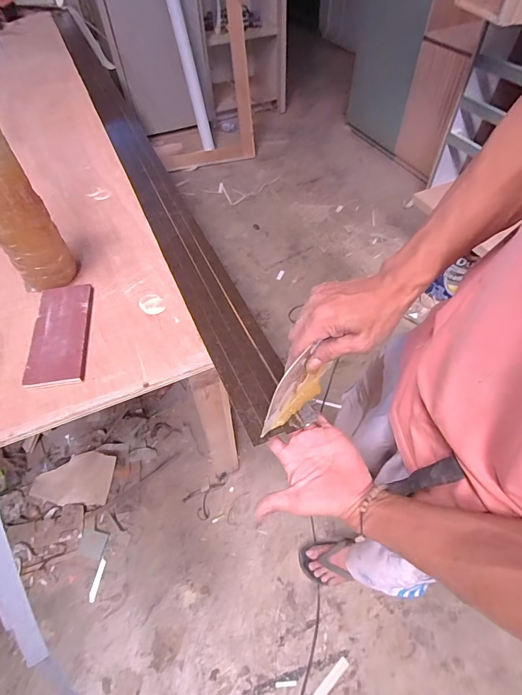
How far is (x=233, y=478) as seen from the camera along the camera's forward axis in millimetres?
1280

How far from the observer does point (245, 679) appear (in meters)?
0.973

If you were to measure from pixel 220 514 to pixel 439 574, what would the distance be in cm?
98.4

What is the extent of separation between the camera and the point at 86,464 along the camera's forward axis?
48.24 inches

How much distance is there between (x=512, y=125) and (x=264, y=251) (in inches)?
67.00

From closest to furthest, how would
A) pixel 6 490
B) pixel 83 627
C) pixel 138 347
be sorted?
1. pixel 138 347
2. pixel 83 627
3. pixel 6 490

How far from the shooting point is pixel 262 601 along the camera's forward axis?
3.512 feet

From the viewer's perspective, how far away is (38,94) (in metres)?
1.144

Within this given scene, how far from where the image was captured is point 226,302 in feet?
2.003

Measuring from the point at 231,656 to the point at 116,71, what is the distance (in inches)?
107.60

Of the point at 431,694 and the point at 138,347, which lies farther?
the point at 431,694

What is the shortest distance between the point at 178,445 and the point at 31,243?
3.049 ft

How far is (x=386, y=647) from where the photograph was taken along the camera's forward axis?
0.997m

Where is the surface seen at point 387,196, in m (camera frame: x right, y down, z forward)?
(0.794, -0.950, 2.359)

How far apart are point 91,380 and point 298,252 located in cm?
163.5

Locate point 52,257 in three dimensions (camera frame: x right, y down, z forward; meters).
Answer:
(-0.324, -0.140, 0.583)

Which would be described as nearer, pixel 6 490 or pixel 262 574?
pixel 262 574

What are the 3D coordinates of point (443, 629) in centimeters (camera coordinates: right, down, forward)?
(48.4, 74.7, 99.2)

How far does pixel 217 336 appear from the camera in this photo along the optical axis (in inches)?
22.02

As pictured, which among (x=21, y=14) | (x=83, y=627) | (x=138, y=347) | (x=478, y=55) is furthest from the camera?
(x=21, y=14)

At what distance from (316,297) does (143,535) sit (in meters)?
1.105

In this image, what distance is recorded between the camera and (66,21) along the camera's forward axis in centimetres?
191.2

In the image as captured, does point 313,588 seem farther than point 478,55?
No
